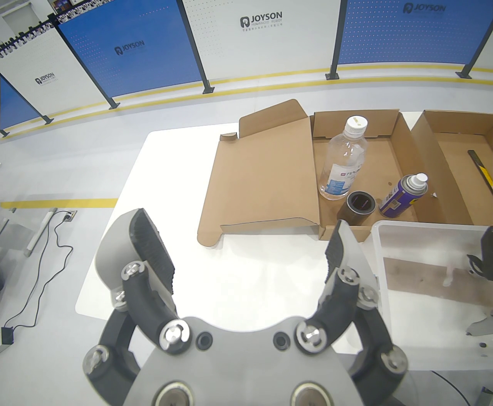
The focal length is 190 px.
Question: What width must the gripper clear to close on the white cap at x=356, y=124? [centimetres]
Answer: The width of the white cap at x=356, y=124 is 2.9 cm.

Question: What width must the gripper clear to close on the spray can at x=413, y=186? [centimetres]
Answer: The width of the spray can at x=413, y=186 is 4.2 cm.

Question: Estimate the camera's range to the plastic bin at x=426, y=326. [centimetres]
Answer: The plastic bin at x=426, y=326 has a depth from the camera of 28.1 cm.

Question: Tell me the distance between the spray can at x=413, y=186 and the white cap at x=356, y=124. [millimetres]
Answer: In the real scene, the spray can at x=413, y=186 and the white cap at x=356, y=124 are separated by 146 mm, point to point.

